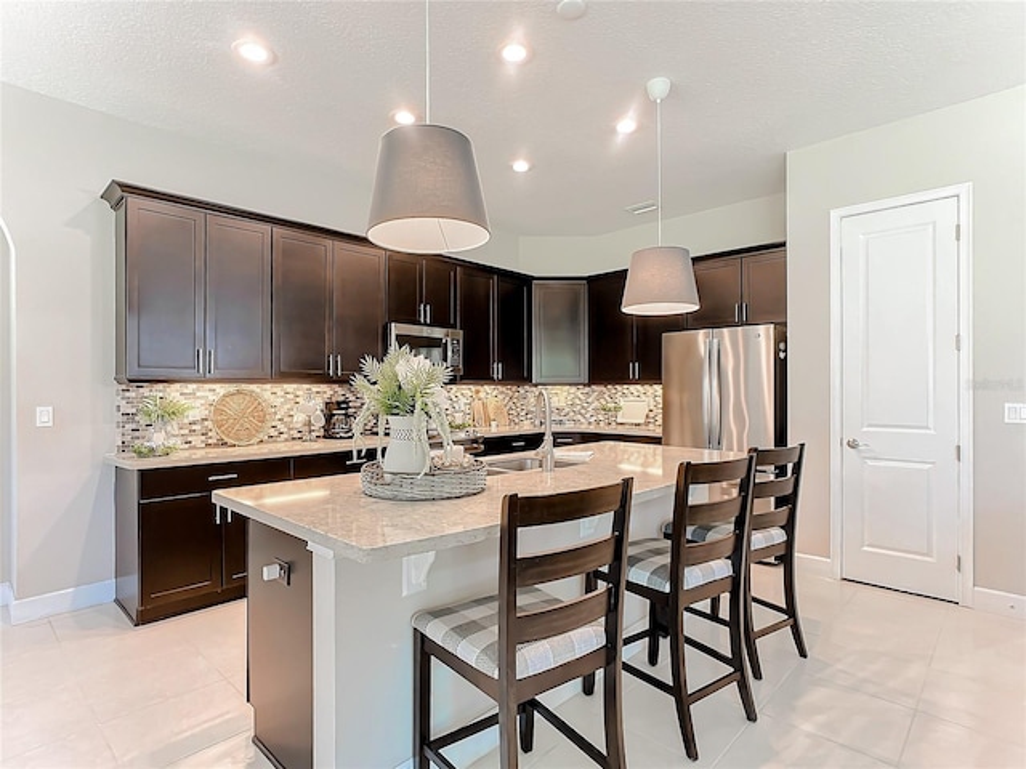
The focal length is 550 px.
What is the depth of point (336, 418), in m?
4.357
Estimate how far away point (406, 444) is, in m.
1.930
